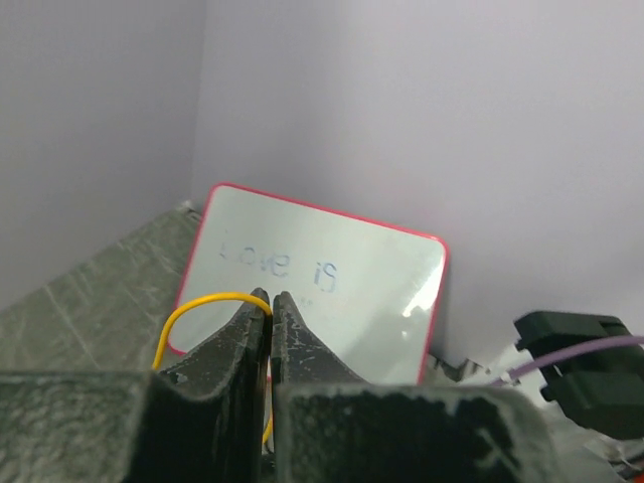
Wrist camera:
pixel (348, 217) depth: 74.8 centimeters.
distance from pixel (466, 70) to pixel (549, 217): 25.2 centimeters.
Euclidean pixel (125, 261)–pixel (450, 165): 62.3 centimeters.
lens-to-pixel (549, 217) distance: 67.5 centimeters.
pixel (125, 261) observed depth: 82.9 centimeters.
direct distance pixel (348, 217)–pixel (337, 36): 28.8 centimeters.
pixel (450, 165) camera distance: 70.3 centimeters.
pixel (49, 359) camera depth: 64.3 centimeters.
